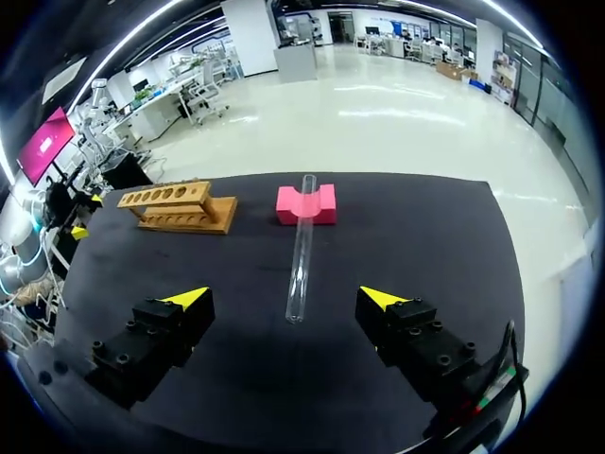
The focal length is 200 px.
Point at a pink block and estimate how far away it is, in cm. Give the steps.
Pixel: (293, 207)
Opposite edges: (276, 205), (334, 204)
Apparent size = √((334 − 276)² + (205 − 204)²) = 58 px
Physical size ≈ 7.8 cm
Distance from the camera = focal length × physical size ÷ apparent size = 200 × 7.8 ÷ 58 = 26.9 cm
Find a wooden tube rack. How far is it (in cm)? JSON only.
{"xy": [206, 212], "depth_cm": 28.3}
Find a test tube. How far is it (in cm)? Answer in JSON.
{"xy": [299, 278], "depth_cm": 24.2}
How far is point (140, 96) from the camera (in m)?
2.481
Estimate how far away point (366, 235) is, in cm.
26.0
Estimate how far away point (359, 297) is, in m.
0.103
